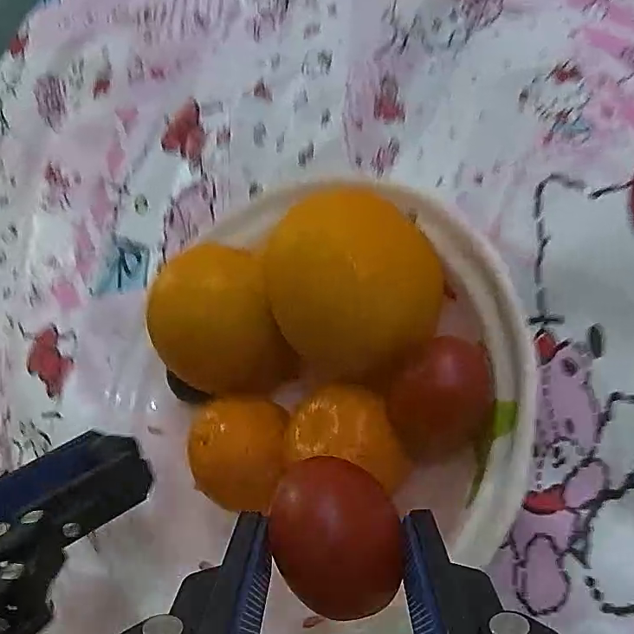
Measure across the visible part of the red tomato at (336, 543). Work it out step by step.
Real span ~ 3.8 cm
Endpoints: (336, 458), (336, 620)
Span in pixels = 620 - 458 = 162 px
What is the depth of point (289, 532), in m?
0.11
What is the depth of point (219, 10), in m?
0.32
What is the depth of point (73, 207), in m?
0.33
